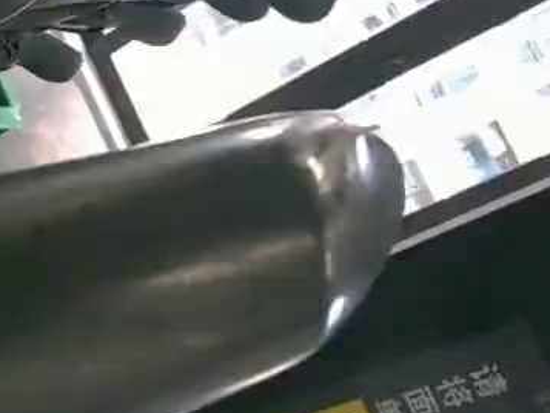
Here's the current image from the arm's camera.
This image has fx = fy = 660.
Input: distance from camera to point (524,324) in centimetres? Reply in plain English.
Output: Close to 27.3 cm.
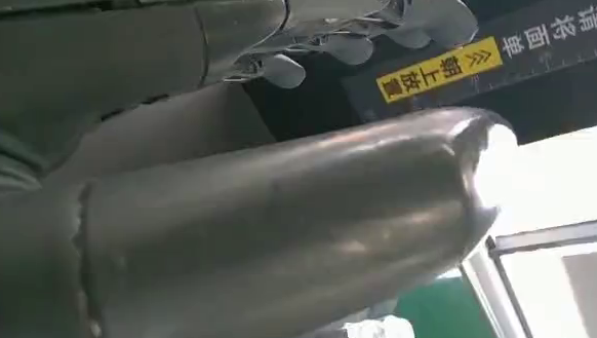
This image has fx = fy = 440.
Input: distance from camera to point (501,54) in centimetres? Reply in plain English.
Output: Close to 24.3 cm.
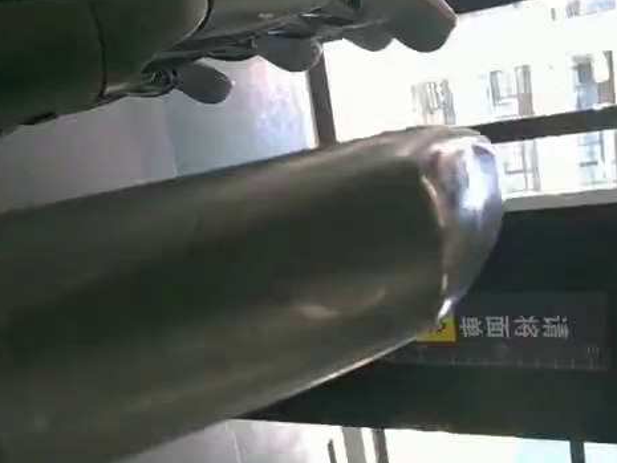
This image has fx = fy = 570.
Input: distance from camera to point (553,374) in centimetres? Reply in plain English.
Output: Close to 28.9 cm.
